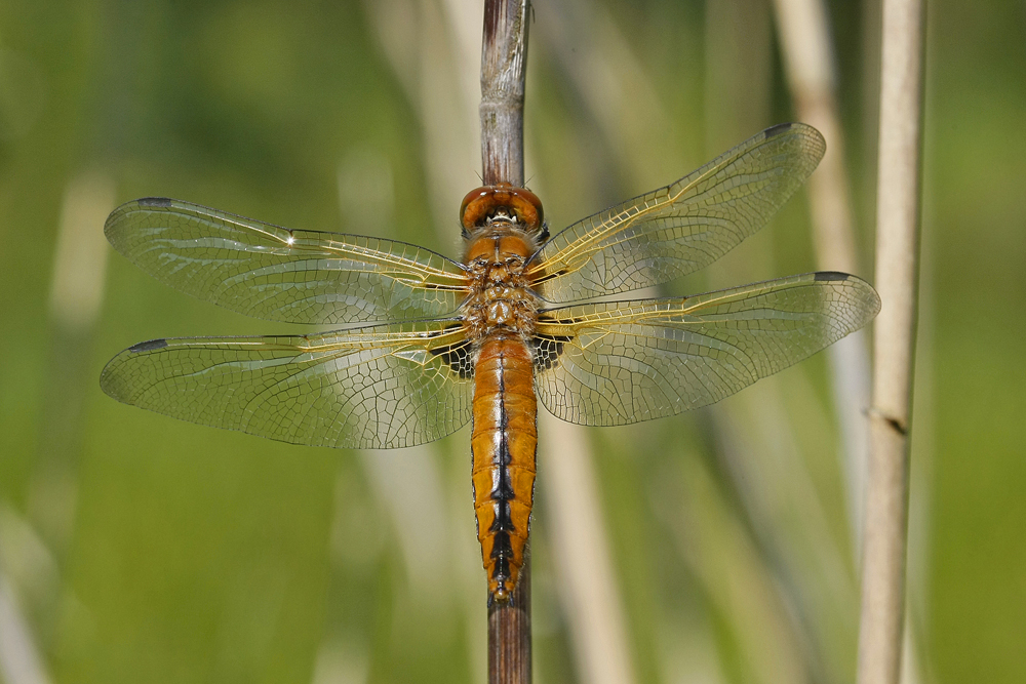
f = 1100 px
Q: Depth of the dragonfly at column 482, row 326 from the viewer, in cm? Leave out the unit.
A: 10.7
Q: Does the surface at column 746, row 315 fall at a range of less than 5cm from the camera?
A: no
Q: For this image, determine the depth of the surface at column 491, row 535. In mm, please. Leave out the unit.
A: 95
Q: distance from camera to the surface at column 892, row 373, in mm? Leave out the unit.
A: 95
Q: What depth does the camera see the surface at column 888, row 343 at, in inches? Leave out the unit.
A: 3.7
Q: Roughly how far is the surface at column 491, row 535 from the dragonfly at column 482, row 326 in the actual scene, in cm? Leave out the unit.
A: 2.2
